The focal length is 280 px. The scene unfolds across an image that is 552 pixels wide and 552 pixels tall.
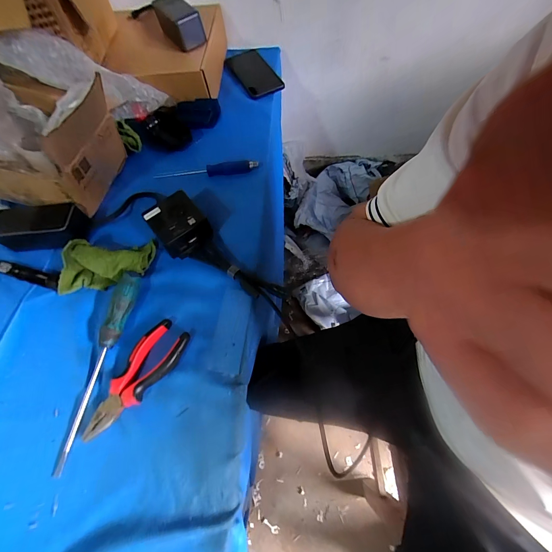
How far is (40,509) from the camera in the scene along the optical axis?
312 mm

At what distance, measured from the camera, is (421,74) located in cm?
74.2

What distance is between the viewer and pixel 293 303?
1038mm

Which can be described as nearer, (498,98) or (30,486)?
(498,98)

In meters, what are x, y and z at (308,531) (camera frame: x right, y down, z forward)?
(0.089, 0.698, 0.779)

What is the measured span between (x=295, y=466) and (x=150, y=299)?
28.77 inches

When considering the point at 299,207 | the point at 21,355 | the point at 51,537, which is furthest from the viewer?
the point at 299,207

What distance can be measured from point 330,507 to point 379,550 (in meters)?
0.150

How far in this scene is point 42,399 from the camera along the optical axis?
36.2 cm

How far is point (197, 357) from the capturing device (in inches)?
14.75

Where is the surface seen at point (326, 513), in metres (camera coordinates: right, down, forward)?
(0.142, 0.661, 0.792)

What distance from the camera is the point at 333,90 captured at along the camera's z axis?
76.1 centimetres

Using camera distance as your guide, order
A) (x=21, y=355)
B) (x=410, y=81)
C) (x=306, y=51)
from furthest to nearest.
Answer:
(x=410, y=81) > (x=306, y=51) > (x=21, y=355)

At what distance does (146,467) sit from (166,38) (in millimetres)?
738

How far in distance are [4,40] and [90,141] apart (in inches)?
6.39

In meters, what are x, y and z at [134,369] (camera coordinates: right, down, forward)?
(-0.178, 0.117, 0.357)

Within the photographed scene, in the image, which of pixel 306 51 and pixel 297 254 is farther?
pixel 297 254

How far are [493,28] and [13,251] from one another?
1.087m

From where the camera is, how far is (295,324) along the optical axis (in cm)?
100.0

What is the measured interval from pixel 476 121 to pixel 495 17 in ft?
2.333

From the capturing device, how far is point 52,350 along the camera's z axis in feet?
1.273

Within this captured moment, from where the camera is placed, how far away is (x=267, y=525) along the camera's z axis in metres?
0.790
